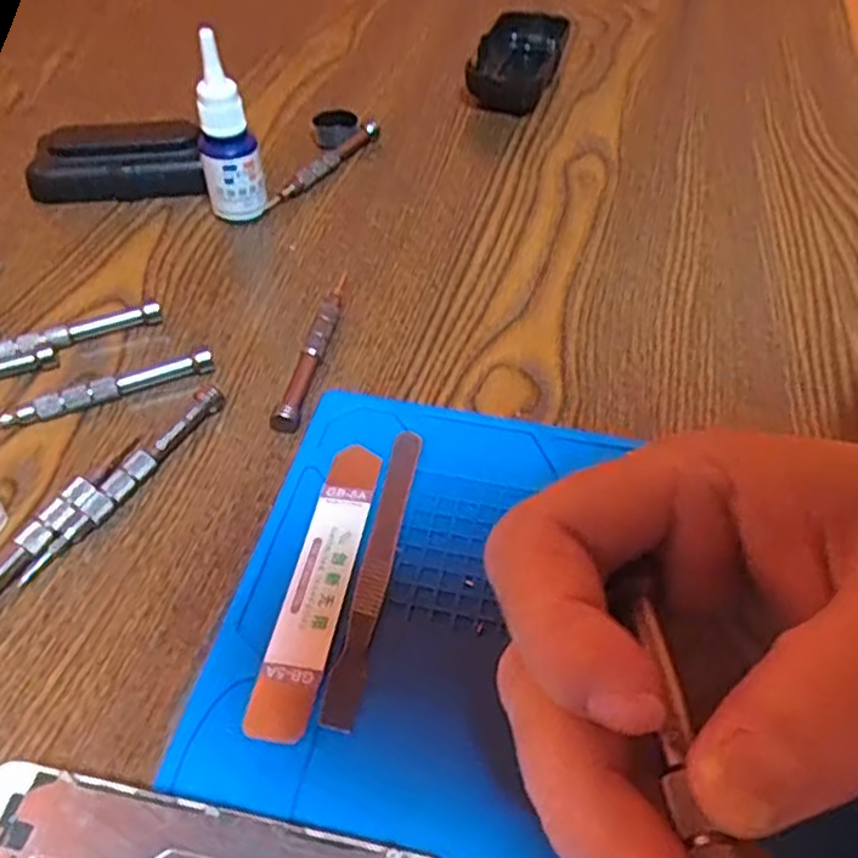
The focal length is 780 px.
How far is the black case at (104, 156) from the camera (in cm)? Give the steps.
Opposite edges: (25, 172), (201, 163)
Real size parallel to the image plane ≈ 9.9 cm
Size in pixels = sqrt((201 - 25)^2 + (172 - 163)^2) = 176 px
Depth = focal length * real size / size in pixels = 780 * 9.9 / 176 = 43.9 cm
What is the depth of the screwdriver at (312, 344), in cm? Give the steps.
Opposite edges: (346, 275), (278, 431)
Real size parallel to the image plane ≈ 7.8 cm
Size in pixels = sqrt((346 - 278)^2 + (431 - 275)^2) = 170 px
Depth = focal length * real size / size in pixels = 780 * 7.8 / 170 = 35.8 cm
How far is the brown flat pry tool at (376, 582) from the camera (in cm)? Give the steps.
Opposite edges: (408, 431), (334, 730)
Real size parallel to the image plane ≈ 11.0 cm
Size in pixels = sqrt((408 - 334)^2 + (730 - 431)^2) = 308 px
Depth = focal length * real size / size in pixels = 780 * 11.0 / 308 = 27.9 cm
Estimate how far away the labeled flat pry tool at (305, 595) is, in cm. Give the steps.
Opposite edges: (365, 449), (268, 741)
Real size parallel to the image plane ≈ 10.9 cm
Size in pixels = sqrt((365 - 268)^2 + (741 - 449)^2) = 308 px
Depth = focal length * real size / size in pixels = 780 * 10.9 / 308 = 27.6 cm
